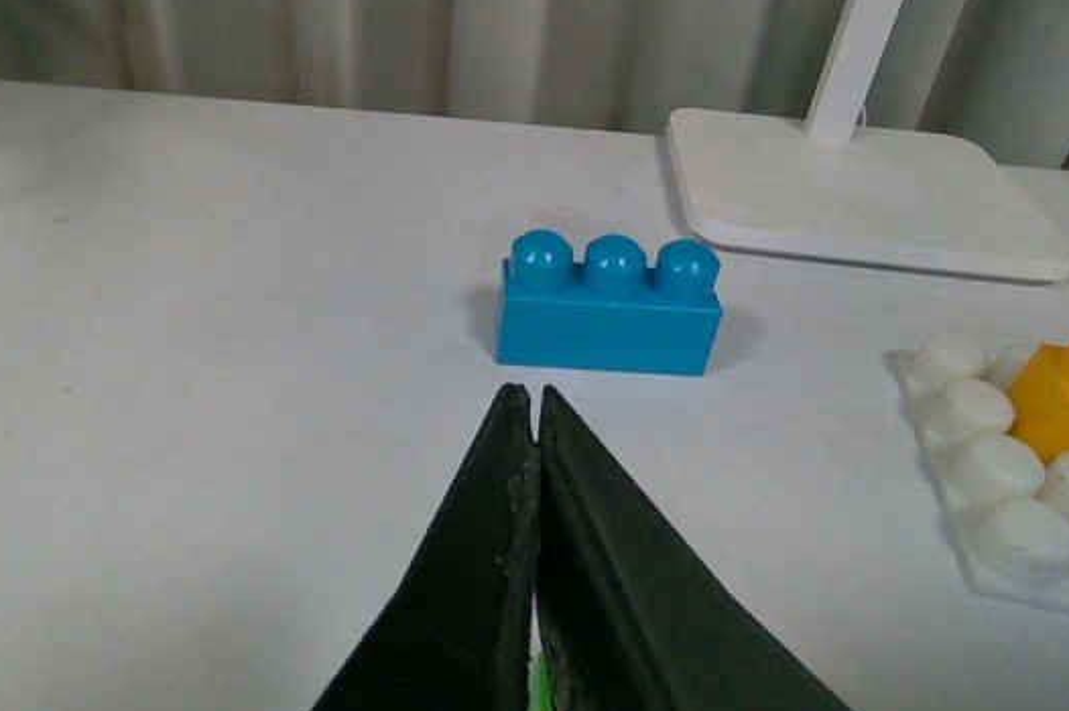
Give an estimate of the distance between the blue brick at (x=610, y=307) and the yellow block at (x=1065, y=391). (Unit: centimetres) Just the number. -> 17.4
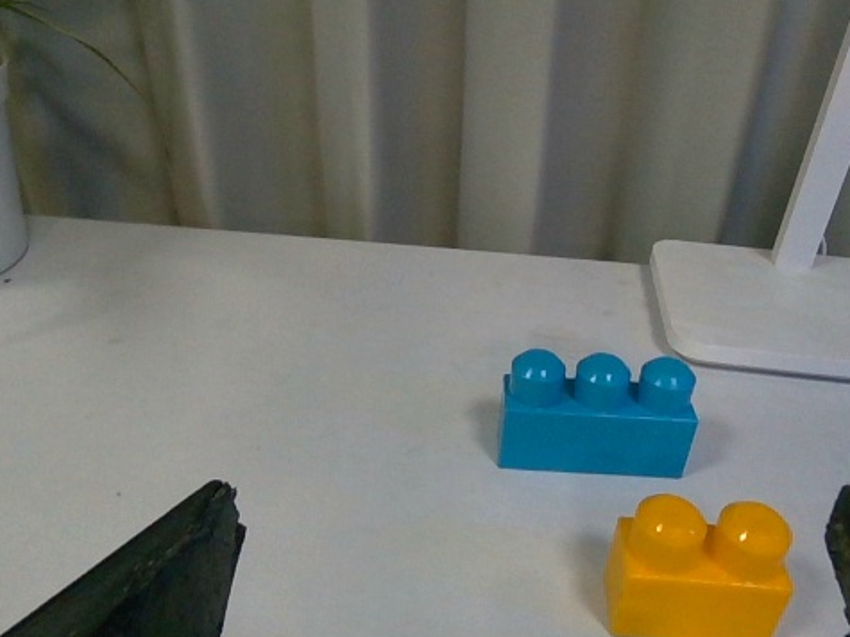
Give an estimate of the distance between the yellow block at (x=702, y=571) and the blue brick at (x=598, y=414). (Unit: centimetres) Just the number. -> 10.1
